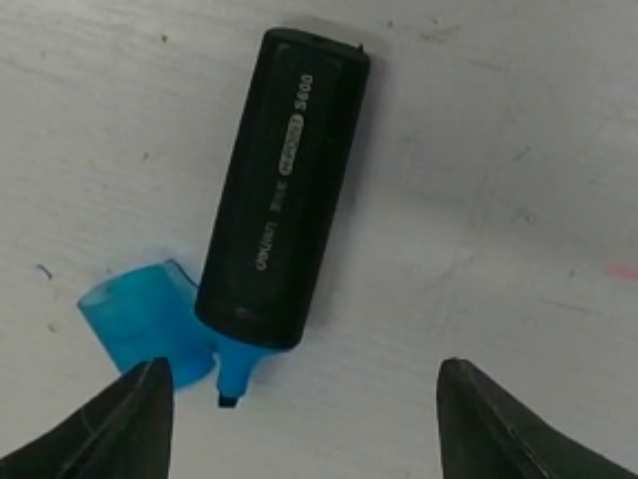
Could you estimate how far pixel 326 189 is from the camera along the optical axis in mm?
195

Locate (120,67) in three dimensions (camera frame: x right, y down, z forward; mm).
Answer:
(-47, -41, 205)

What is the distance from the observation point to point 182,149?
0.211 metres

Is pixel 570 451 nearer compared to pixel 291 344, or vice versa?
pixel 570 451

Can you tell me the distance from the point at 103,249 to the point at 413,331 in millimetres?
83

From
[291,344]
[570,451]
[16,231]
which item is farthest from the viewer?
[16,231]

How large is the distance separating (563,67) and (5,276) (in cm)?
15.7

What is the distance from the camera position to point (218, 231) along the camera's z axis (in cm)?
20.4

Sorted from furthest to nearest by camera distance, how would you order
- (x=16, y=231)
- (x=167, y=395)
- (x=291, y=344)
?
(x=16, y=231) → (x=291, y=344) → (x=167, y=395)

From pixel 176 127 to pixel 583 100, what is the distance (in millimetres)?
94

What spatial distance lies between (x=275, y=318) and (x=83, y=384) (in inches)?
3.02

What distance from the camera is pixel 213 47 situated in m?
0.197

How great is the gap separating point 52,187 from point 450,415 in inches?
5.13

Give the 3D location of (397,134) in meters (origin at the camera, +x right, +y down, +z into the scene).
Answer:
(0.018, -0.024, 0.197)

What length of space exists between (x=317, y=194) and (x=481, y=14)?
0.172ft

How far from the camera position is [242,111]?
20.3 cm

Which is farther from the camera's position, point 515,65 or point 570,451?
point 515,65

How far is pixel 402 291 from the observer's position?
0.214 m

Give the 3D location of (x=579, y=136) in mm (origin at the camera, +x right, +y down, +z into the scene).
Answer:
(56, -22, 188)

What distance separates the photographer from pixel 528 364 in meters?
0.215

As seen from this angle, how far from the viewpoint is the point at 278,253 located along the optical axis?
7.92 inches

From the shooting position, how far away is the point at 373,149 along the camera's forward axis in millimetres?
200

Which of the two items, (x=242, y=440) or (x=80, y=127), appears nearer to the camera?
(x=80, y=127)
